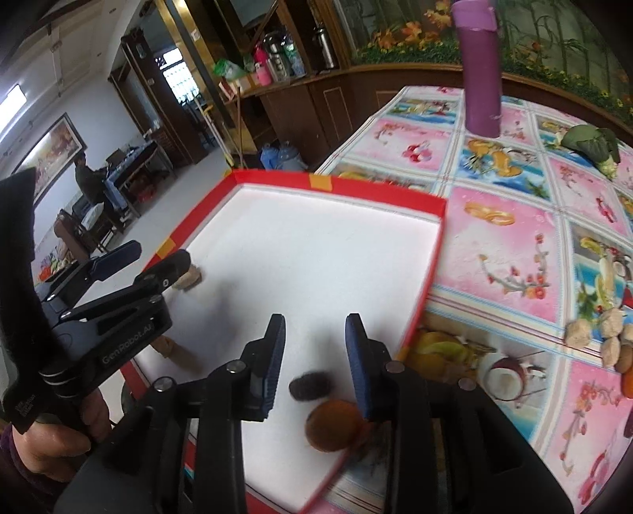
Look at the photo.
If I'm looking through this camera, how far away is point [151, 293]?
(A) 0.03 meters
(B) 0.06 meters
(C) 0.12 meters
C
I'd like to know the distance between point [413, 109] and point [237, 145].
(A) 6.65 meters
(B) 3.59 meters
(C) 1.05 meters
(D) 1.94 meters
D
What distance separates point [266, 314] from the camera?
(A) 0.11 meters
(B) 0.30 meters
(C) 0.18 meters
C
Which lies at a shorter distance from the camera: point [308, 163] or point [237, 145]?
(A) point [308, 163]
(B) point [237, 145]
A
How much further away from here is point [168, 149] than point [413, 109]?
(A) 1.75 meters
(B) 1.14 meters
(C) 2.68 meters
C
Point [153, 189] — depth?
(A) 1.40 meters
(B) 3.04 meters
B
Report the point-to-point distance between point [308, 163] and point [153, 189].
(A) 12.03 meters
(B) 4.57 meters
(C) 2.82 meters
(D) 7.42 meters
C
